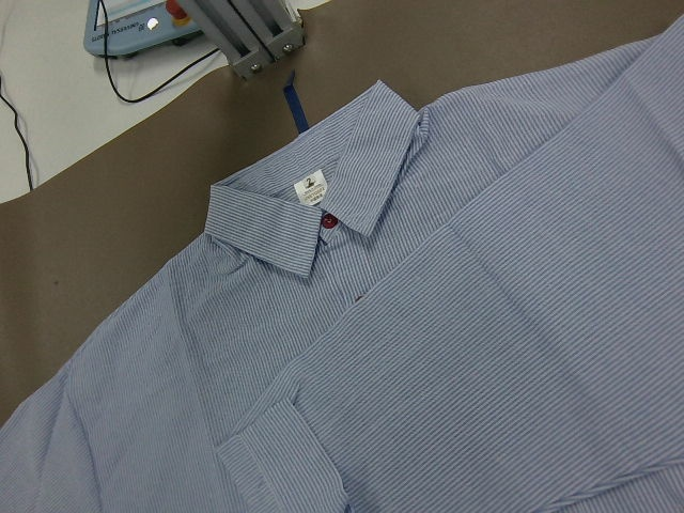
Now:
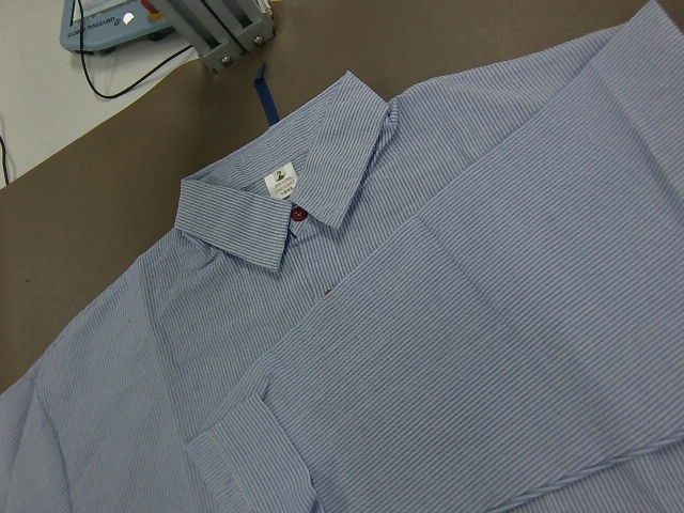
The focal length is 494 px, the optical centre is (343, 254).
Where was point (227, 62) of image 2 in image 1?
[256, 70]
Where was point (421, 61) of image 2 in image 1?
[451, 71]
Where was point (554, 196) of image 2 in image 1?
[586, 206]
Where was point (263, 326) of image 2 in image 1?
[293, 331]
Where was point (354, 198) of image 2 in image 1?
[384, 206]
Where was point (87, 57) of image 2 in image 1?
[110, 61]
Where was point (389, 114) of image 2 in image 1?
[420, 124]
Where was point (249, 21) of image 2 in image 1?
[280, 30]
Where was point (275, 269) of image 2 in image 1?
[305, 276]
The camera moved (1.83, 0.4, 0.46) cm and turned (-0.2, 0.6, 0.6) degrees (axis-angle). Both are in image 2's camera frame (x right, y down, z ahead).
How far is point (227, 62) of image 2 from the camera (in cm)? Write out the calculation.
In image 1: (256, 70)
Lens distortion: small
Corrected for the turn = (256, 70) rotated by (0.2, -0.6, -0.6) degrees = (249, 69)
Parallax in x = 249 - 227 = 22 px
Pixels from centre = 249 - 343 = -94 px
Depth = (focal length * move right - pixels from centre * move ahead) / parallax = (494 * 1.83 - (-94) * 0.46) / 22 = (904.02 - (-43.24)) / 22 = 947.26 / 22 = 43.1 cm
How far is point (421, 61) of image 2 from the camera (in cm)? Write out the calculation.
In image 1: (451, 71)
Lens distortion: small
Corrected for the turn = (451, 71) rotated by (0.2, -0.6, -0.6) degrees = (444, 68)
Parallax in x = 444 - 421 = 23 px
Pixels from centre = 444 - 343 = 101 px
Depth = (focal length * move right - pixels from centre * move ahead) / parallax = (494 * 1.83 - 101 * 0.46) / 23 = (904.02 - 46.46) / 23 = 857.56 / 23 = 37.3 cm
